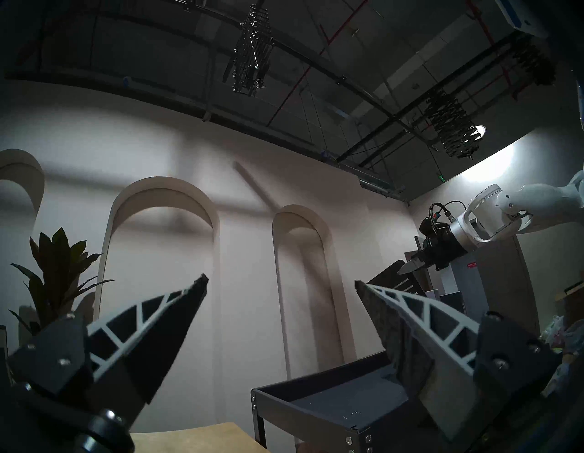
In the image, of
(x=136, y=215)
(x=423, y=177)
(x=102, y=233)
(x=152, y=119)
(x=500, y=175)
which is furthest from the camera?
(x=423, y=177)

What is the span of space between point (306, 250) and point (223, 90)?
318.0cm

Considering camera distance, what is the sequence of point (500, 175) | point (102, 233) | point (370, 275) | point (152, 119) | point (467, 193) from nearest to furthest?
point (102, 233) → point (152, 119) → point (370, 275) → point (500, 175) → point (467, 193)

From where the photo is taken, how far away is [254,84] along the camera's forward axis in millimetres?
990

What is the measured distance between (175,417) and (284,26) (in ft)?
15.040

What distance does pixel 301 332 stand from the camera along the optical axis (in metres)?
2.004

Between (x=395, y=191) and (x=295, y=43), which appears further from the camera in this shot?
(x=395, y=191)

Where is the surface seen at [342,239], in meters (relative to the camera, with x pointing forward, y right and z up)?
(2.568, 0.661, -0.169)

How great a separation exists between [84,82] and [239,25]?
4.976 ft

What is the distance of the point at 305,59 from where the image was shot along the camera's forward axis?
1704mm

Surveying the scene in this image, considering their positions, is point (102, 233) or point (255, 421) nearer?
point (255, 421)

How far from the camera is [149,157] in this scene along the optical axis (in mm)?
1699

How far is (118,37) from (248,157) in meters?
2.890

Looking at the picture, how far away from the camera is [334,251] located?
243.3 cm

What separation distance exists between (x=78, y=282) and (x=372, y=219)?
142.15 inches

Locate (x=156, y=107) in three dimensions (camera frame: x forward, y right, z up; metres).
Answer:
(1.926, -1.227, 1.111)

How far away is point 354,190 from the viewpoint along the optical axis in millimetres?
3164

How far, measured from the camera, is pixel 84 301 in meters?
1.093

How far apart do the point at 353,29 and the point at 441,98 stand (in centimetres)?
229.8

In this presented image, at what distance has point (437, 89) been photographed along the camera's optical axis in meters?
1.856

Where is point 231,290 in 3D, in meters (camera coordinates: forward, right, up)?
(1.630, -0.410, -0.492)

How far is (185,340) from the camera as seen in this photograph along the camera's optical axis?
148.2 cm

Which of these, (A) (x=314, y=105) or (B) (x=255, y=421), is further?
(A) (x=314, y=105)
